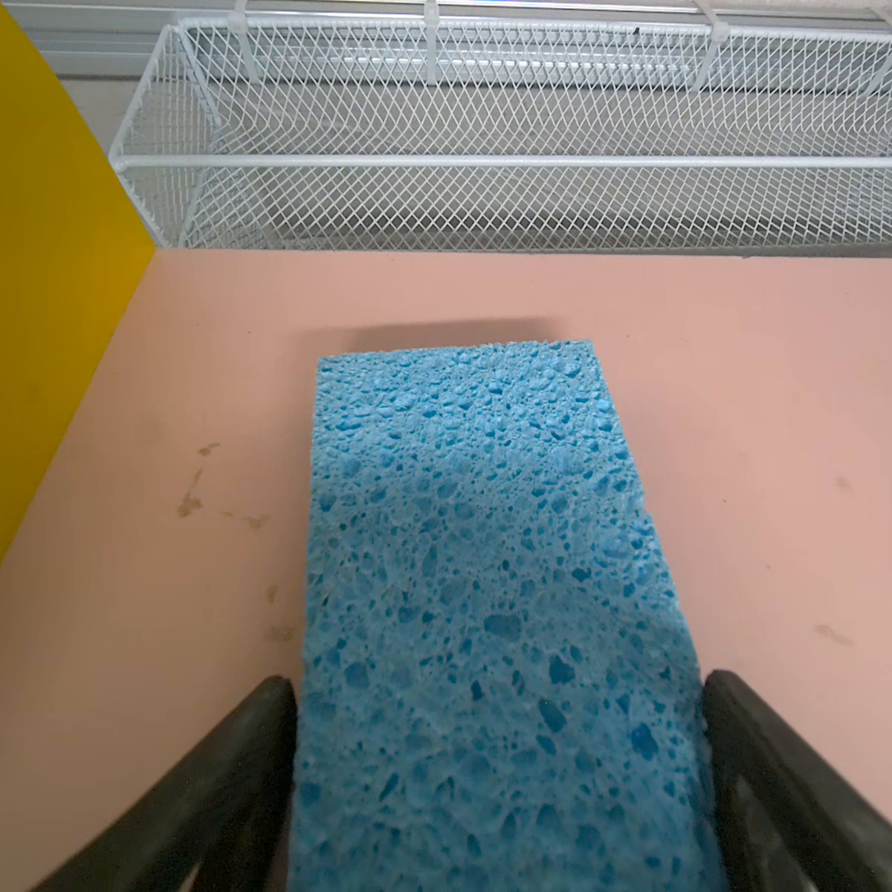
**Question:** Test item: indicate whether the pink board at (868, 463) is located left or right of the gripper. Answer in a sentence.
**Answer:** It's right for the pink board at (868, 463).

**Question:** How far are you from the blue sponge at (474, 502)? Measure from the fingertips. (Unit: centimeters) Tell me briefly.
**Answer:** 3.7 centimetres.

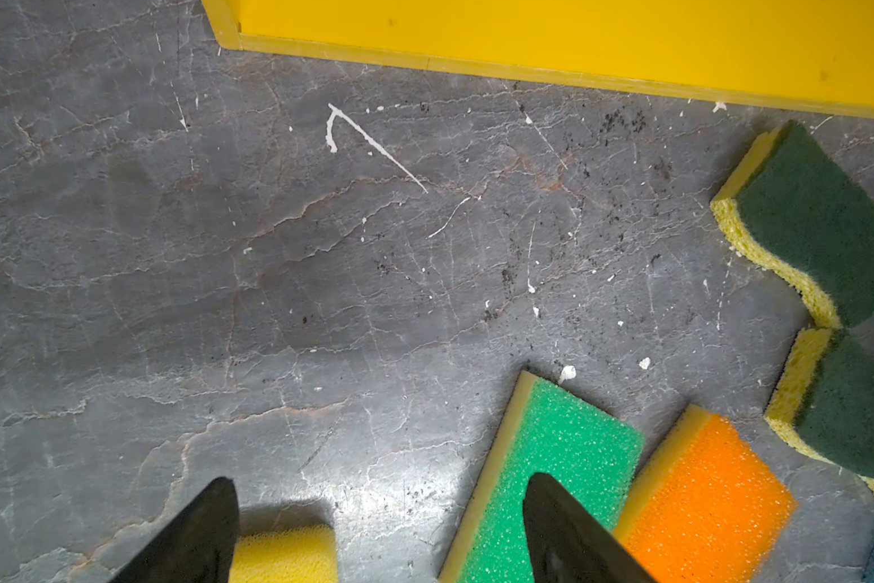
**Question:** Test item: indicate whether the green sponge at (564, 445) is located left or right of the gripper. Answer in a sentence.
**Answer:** It's right for the green sponge at (564, 445).

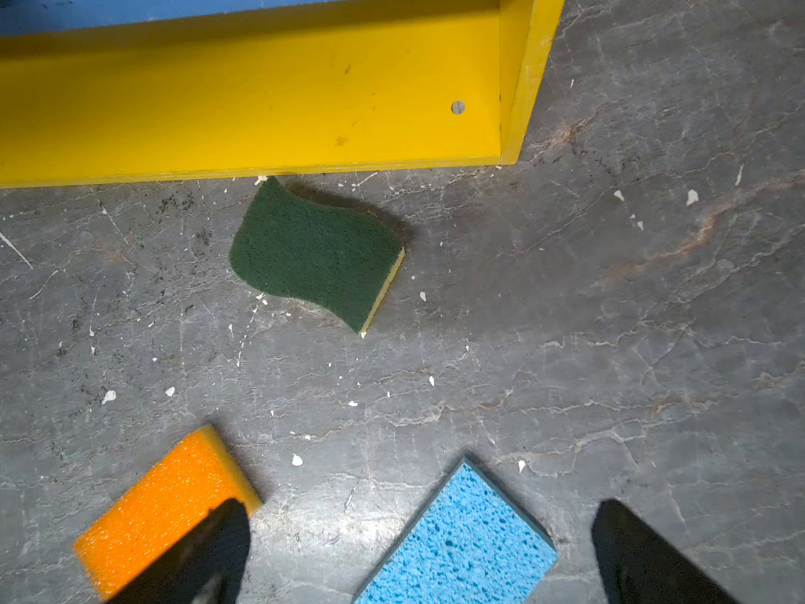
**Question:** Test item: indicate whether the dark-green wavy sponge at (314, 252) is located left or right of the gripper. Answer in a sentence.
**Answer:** It's left for the dark-green wavy sponge at (314, 252).

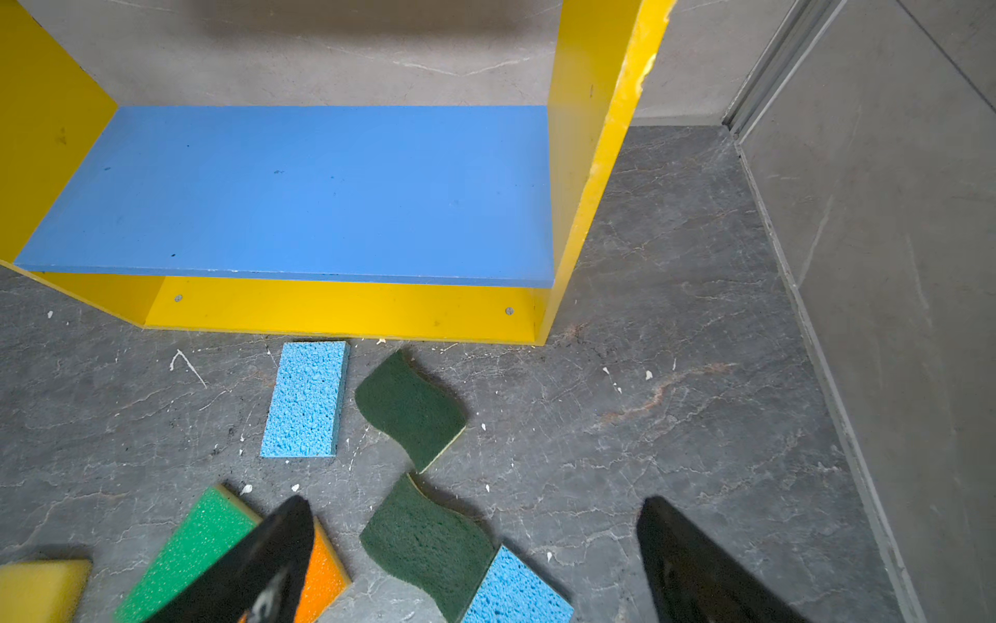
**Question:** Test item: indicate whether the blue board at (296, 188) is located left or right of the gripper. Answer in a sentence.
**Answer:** It's left for the blue board at (296, 188).

